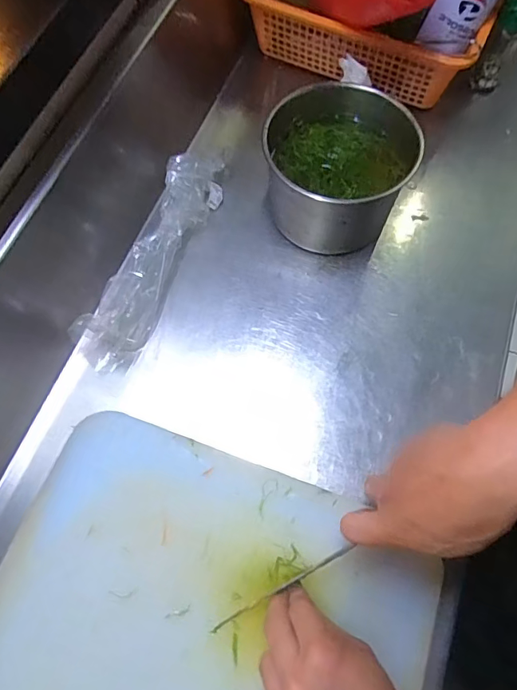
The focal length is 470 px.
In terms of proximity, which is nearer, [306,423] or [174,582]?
[174,582]

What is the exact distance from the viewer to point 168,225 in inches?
20.13

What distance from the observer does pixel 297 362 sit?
48.8 cm

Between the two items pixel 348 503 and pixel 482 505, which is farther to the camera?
pixel 348 503

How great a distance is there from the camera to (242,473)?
416 mm

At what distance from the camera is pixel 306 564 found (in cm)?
37.8

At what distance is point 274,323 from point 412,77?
345mm

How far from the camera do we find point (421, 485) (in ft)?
1.01

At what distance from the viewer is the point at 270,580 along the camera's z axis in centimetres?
37.9

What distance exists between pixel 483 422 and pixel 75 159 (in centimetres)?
45.6

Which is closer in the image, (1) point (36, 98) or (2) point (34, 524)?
(2) point (34, 524)

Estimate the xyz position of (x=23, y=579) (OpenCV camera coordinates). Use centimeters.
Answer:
(-19.1, 19.1, 38.4)

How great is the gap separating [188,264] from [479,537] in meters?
0.39

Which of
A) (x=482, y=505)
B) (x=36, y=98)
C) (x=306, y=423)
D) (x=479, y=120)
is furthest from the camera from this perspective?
(x=36, y=98)

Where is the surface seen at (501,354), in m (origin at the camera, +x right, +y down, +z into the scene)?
(0.250, 0.009, 0.487)

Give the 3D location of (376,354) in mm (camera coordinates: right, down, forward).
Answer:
(123, 10, 492)

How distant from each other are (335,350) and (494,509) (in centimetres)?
23.9

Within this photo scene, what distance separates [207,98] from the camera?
67.2 cm

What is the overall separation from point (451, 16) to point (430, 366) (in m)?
0.39

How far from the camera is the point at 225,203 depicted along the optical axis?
0.56 metres

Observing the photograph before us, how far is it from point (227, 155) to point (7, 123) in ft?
1.98

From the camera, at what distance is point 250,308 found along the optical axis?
51.2 centimetres

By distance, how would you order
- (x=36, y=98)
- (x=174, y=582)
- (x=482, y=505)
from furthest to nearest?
(x=36, y=98) → (x=174, y=582) → (x=482, y=505)
